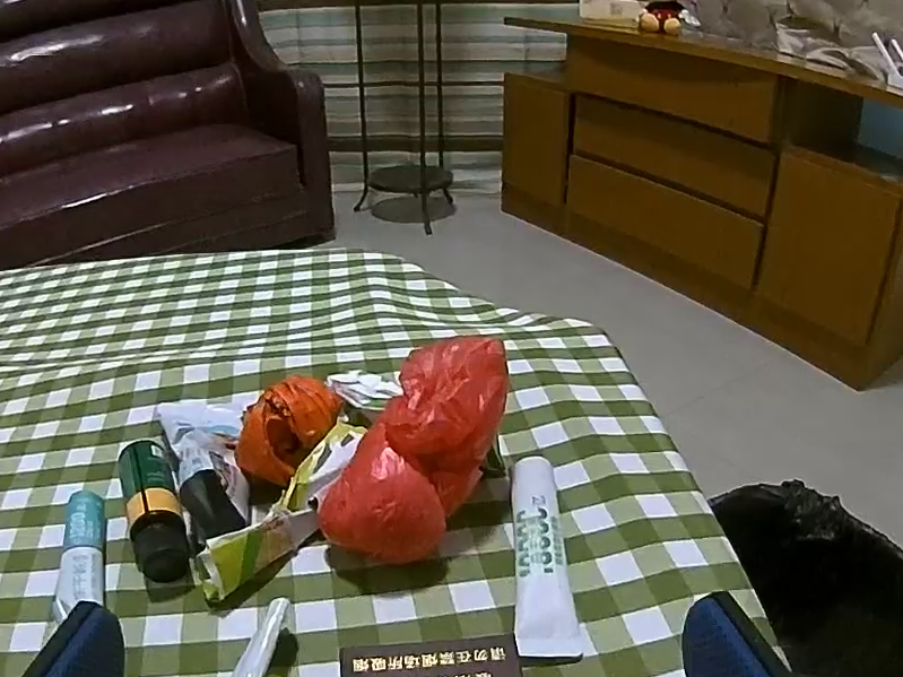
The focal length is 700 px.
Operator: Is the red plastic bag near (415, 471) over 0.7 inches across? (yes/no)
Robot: yes
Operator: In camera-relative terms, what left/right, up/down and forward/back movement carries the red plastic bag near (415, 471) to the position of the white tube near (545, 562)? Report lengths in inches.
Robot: 1.7 to the right, 1.3 down, 0.9 forward
